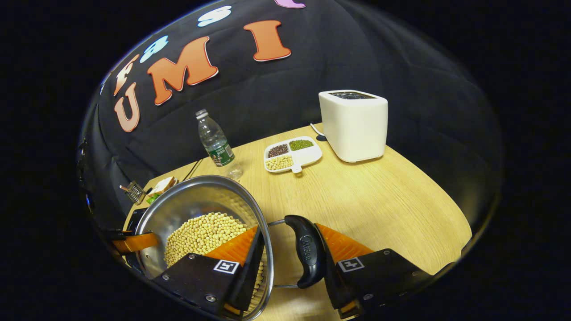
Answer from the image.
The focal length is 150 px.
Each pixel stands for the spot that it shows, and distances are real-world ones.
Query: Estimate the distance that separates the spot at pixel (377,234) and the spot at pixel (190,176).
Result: About 62.5 cm
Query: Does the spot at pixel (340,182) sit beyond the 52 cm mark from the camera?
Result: Nope
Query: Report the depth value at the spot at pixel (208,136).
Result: About 31.7 cm
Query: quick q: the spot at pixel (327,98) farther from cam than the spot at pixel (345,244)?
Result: Yep
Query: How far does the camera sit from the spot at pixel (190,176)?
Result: About 48.3 cm
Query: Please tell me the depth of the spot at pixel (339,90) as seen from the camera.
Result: About 39.0 cm
